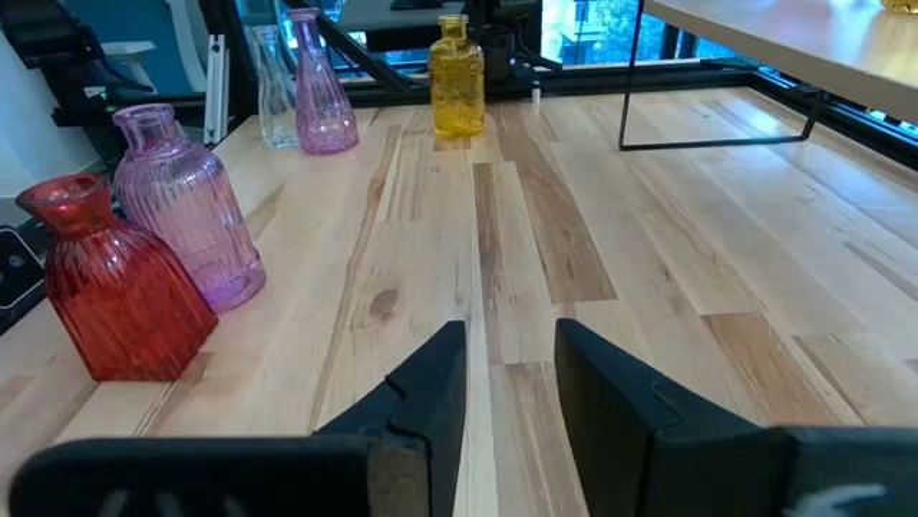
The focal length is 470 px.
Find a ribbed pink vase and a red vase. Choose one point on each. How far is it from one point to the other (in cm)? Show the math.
Ribbed pink vase: pixel (174, 188), depth ≈ 26.9 cm
Red vase: pixel (138, 318), depth ≈ 24.8 cm
Difference across the image ≈ 7.3 cm
Depth difference = 26.9 - 24.8 = 2.1 cm
Straight-line distance = √(difference across the image² + depth difference²) = √(7.3² + 2.1²) = 7.6 cm
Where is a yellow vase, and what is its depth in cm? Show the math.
Position in the image: (456, 58)
Opposite edges: (431, 76), (482, 75)
Size in the image = √((482 - 431)² + (76 - 75)²) = 51 px
Physical size ≈ 5.8 cm
Depth = focal length · physical size / size in the image = 470 · 5.8 / 51 = 53.5 cm
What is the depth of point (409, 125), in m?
0.604
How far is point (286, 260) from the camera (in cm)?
36.1
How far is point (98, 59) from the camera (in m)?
0.677
